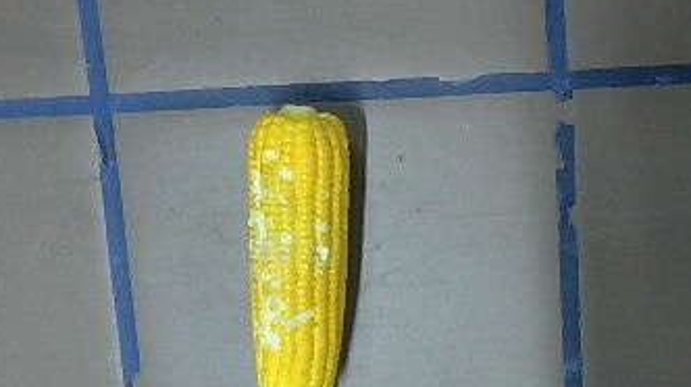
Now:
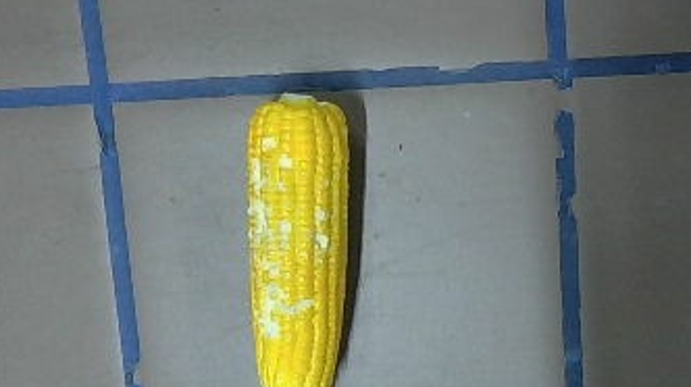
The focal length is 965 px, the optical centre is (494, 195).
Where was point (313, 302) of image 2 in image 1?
[313, 313]
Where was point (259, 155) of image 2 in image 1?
[259, 166]
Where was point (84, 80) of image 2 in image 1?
[84, 90]
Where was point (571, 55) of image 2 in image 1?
[571, 66]
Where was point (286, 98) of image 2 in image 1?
[286, 110]
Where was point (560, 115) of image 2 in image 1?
[561, 127]
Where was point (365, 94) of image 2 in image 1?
[366, 105]
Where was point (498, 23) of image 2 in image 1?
[499, 35]
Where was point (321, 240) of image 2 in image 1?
[322, 252]
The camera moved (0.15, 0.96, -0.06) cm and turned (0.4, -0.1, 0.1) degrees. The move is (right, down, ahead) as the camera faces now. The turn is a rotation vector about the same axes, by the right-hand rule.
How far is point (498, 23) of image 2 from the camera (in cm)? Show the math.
Match in image 1: (499, 35)
Lens distortion: small
With the camera's turn undone = (499, 35) rotated by (-0.4, 0.1, -0.1) degrees = (500, 42)
Parallax in y = 42 - 23 = 19 px
Pixels from centre = 42 - 195 = -153 px
Depth = (focal length * move down - pixels from centre * move ahead) / parallax = (965 * 0.96 - (-153) * (-0.06)) / 19 = (926.4 - 9.18) / 19 = 917.22 / 19 = 48.3 cm
